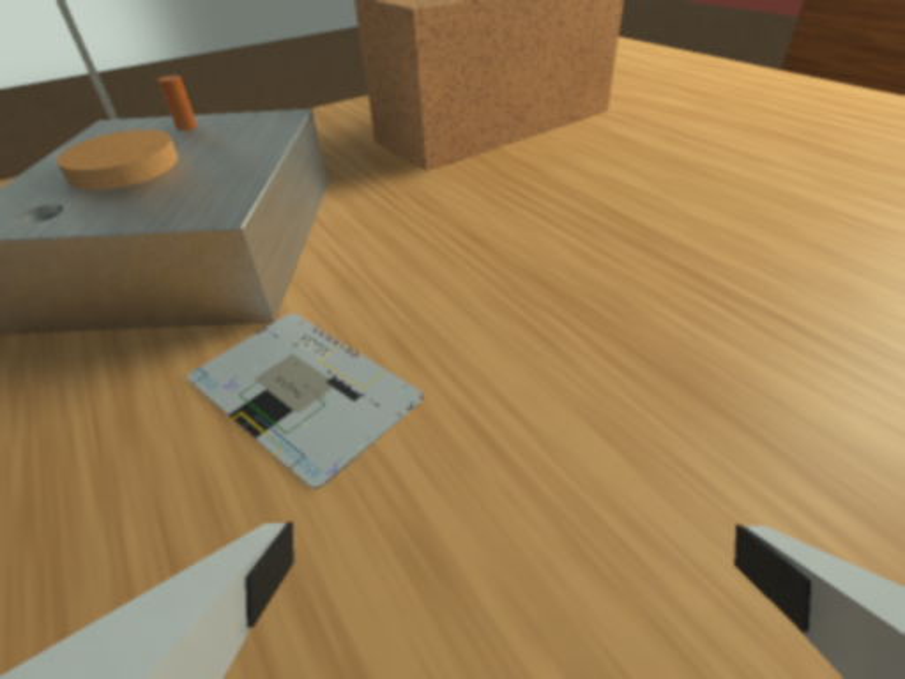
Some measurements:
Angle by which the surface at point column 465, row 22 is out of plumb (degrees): 0 deg
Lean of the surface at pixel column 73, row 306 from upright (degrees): 0 deg
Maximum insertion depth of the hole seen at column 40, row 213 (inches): 0.2 in
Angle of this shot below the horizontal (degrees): 41 deg
